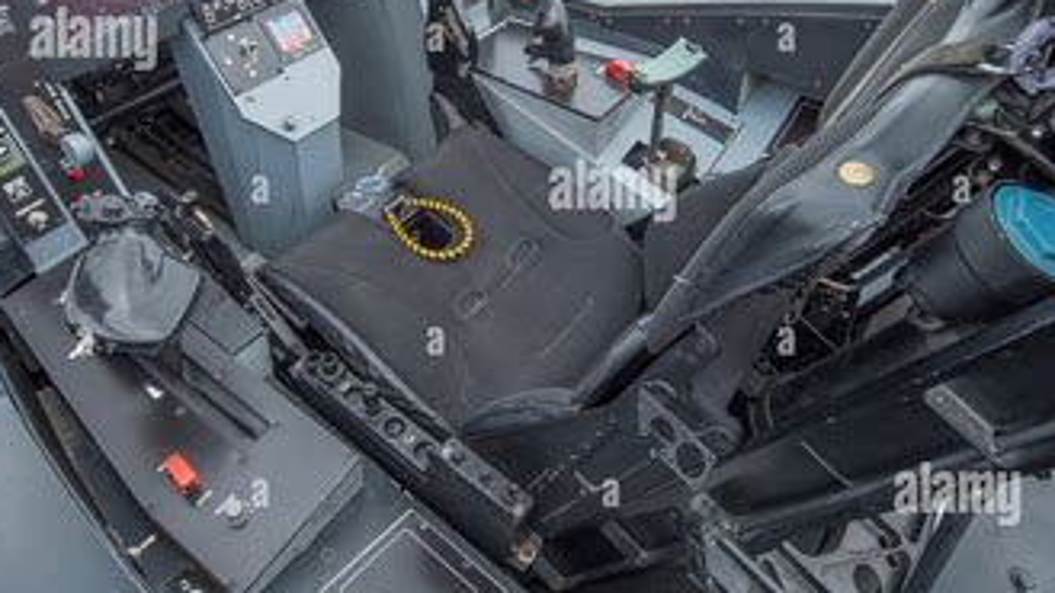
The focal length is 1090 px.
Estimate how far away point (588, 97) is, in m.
1.697
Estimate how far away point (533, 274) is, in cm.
138.1
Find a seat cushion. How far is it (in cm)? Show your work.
Location: (485, 293)
Edges: (274, 274), (639, 286)
Apparent span = √((639 − 274)² + (286 − 274)²) = 365 px
Physical span ≈ 44.9 cm
Depth = focal length × physical span / apparent span = 1090 × 44.9 / 365 = 134.1 cm
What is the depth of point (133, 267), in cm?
102.3
